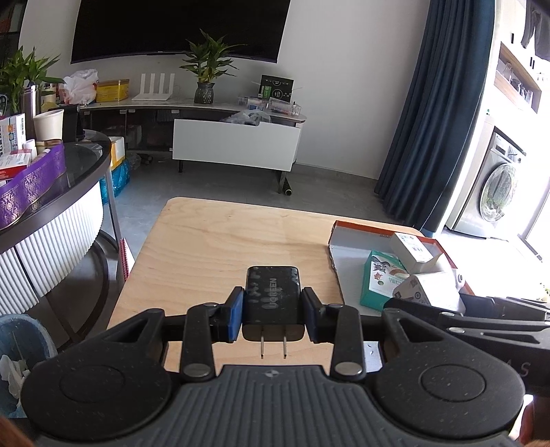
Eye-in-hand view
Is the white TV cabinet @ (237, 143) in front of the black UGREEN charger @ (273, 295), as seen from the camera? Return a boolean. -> False
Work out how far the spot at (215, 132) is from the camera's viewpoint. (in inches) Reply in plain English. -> It's about 41.1 inches away.
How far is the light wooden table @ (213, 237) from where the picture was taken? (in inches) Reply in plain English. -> It's roughly 14.9 inches from the lens.
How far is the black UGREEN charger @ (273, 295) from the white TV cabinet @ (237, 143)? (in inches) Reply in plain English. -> Close to 42.0 inches.
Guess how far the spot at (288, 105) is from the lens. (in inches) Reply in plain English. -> I'd estimate 47.0 inches.
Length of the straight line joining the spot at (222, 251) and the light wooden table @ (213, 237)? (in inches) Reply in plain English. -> approx 1.4 inches
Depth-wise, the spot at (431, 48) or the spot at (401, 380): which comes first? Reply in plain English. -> Going with the spot at (401, 380).
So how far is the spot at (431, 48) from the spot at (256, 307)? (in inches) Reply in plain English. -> It comes to 67.4 inches.
